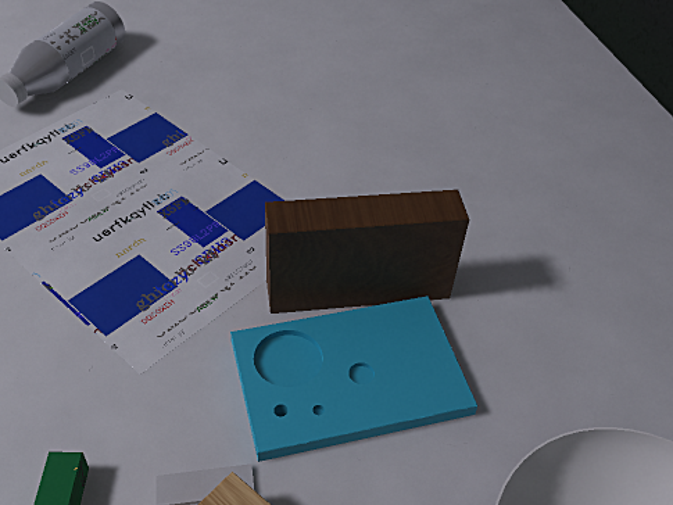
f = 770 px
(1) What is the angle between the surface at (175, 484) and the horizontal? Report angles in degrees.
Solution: About 0°.
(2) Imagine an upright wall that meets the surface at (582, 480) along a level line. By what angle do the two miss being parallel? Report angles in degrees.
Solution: About 47°.
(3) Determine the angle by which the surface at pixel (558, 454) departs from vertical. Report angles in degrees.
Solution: About 26°.
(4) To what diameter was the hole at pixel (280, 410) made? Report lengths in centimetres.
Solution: About 1.0 centimetres.
